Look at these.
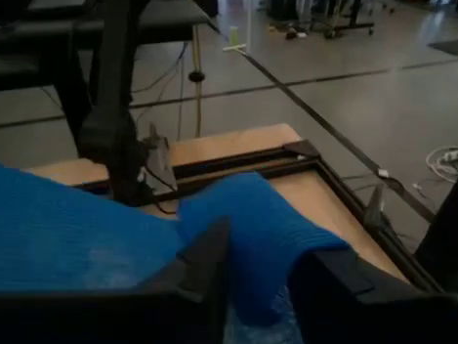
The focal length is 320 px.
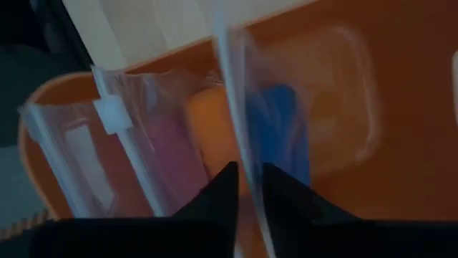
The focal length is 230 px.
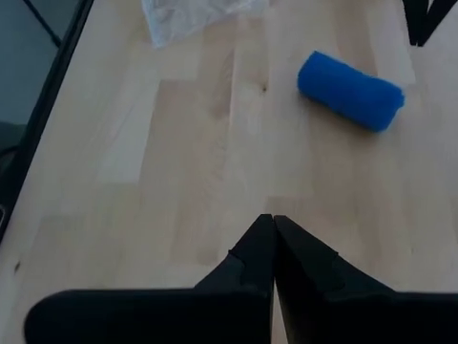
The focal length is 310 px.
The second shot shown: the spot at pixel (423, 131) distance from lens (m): 0.20
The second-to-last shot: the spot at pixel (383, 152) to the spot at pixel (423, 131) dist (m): 0.04
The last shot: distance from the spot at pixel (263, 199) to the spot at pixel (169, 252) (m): 0.10
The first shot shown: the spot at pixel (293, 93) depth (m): 2.83
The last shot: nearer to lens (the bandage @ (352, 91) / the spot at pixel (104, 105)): bandage @ (352, 91)
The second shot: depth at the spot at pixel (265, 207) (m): 0.10
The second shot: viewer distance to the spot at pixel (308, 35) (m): 0.22
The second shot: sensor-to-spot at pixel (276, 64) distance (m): 0.23
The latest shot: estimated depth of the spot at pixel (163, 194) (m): 0.31
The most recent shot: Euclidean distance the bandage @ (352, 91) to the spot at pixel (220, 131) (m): 0.14
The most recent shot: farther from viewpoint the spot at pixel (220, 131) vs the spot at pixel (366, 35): spot at pixel (366, 35)
